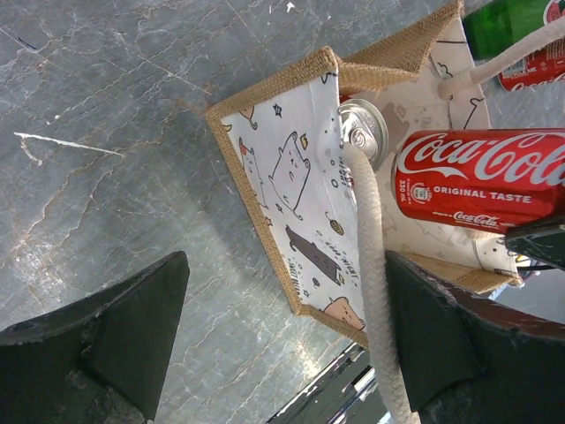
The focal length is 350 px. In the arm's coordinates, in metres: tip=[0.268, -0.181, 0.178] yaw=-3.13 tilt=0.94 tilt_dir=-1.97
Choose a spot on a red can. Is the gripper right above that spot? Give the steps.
Red can: pixel (489, 180)
Spot straight below the gripper: (192, 226)
Gap right in the picture ≈ 0.125 m
Gap up in the picture ≈ 0.035 m
Picture right, in the arm's axes = (cos(yaw), sin(yaw)) = (cos(-3.13), sin(-3.13)) = (-1.000, -0.012)
Picture up, in the arm's axes = (-sin(yaw), cos(yaw)) = (0.012, -1.000)
Move = gap right × picture right + gap up × picture up = 0.125 × (-1.000, -0.012) + 0.035 × (0.012, -1.000) = (-0.125, -0.037) m
Target = tip + move = (0.268, -0.181) + (-0.125, -0.037) = (0.143, -0.218) m
Distance to move = √((-0.125)² + (-0.037)²) = 0.130 m
Lined up (within 0.02 m)? 0.130 ≥ 0.02, so no
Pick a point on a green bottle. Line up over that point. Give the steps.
Green bottle: pixel (503, 22)
Spot straight below the gripper: (192, 226)
Gap right in the picture ≈ 0.338 m
Gap up in the picture ≈ 0.221 m
Picture right, in the arm's axes = (cos(yaw), sin(yaw)) = (cos(-3.13), sin(-3.13)) = (-1.000, -0.012)
Picture up, in the arm's axes = (-sin(yaw), cos(yaw)) = (0.012, -1.000)
Move = gap right × picture right + gap up × picture up = 0.338 × (-1.000, -0.012) + 0.221 × (0.012, -1.000) = (-0.335, -0.225) m
Target = tip + move = (0.268, -0.181) + (-0.335, -0.225) = (-0.067, -0.406) m
Distance to move = √((-0.335)² + (-0.225)²) = 0.404 m
Lined up already (within 0.02 m)? 0.404 ≥ 0.02, so no
